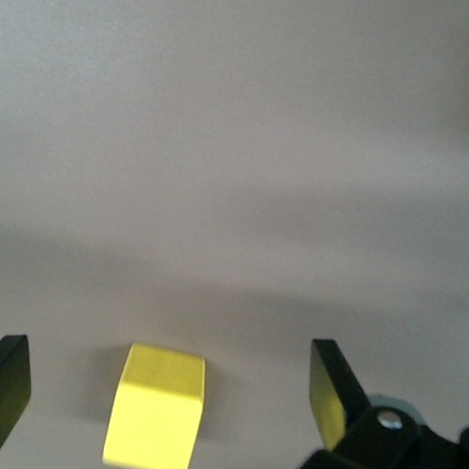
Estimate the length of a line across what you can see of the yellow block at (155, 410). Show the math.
Physical size ≈ 4.9 cm
Edges: (114, 401), (200, 420)
Size in pixels = √((200 − 114)² + (420 − 401)²) = 88 px
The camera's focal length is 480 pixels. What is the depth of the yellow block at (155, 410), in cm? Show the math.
Distance from the camera = focal length × physical size ÷ size in pixels = 480 × 4.9 ÷ 88 = 26.7 cm
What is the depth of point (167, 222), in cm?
29.9
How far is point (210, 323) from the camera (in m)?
0.308
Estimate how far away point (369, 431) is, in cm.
10.1
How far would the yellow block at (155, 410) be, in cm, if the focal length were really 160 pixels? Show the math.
Distance from the camera = focal length × physical size ÷ size in pixels = 160 × 4.9 ÷ 88 = 8.9 cm
